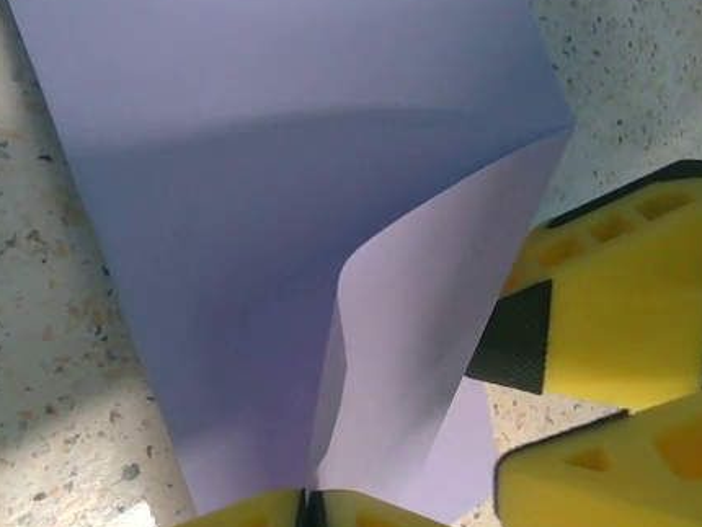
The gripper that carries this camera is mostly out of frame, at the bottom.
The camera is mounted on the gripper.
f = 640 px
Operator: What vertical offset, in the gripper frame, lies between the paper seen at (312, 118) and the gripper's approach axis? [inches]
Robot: Up by 1.7 in.
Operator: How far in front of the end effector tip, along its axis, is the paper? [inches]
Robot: ~3.0 in.
